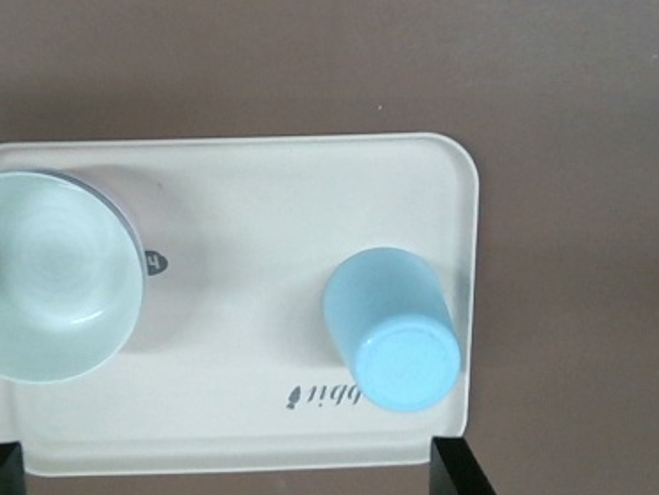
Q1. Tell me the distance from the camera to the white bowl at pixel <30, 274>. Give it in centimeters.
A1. 39.1 centimeters

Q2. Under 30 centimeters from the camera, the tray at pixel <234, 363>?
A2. No

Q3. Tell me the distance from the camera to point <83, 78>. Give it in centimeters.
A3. 37.7 centimeters

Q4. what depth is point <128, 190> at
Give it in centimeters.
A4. 39.9 centimeters

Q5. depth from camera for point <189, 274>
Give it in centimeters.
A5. 42.0 centimeters

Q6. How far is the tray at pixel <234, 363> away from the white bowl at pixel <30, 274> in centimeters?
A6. 13.7 centimeters

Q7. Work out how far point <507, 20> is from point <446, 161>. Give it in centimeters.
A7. 8.8 centimeters

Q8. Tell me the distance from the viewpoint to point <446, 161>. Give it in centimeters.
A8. 41.3 centimeters

